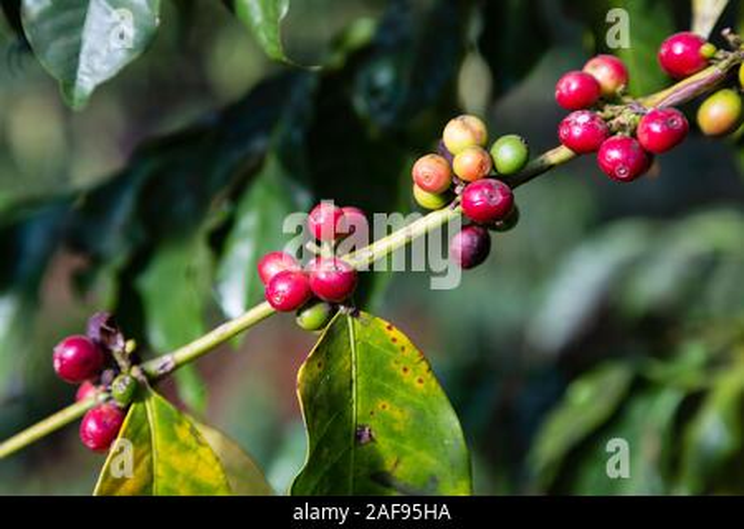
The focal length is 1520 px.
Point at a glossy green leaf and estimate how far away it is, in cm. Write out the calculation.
Pixel: (377, 417)
Edges: (326, 329), (424, 493)
Apparent size = sqrt((424 - 326)^2 + (493 - 329)^2) = 191 px
True size: about 5.3 cm
Depth = focal length * true size / apparent size = 1520 * 5.3 / 191 = 42.2 cm
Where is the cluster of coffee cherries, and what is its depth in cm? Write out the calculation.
Pixel: (472, 184)
Edges: (470, 116), (473, 266)
Apparent size = sqrt((473 - 470)^2 + (266 - 116)^2) = 150 px
True size: about 4.1 cm
Depth = focal length * true size / apparent size = 1520 * 4.1 / 150 = 41.5 cm
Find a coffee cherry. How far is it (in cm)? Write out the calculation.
Pixel: (582, 131)
Edges: (559, 133), (609, 131)
Apparent size = sqrt((609 - 559)^2 + (133 - 131)^2) = 50 px
True size: about 1.3 cm
Depth = focal length * true size / apparent size = 1520 * 1.3 / 50 = 39.5 cm
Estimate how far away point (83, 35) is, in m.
0.435
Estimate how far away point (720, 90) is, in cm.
43.8
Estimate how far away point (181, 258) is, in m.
0.564
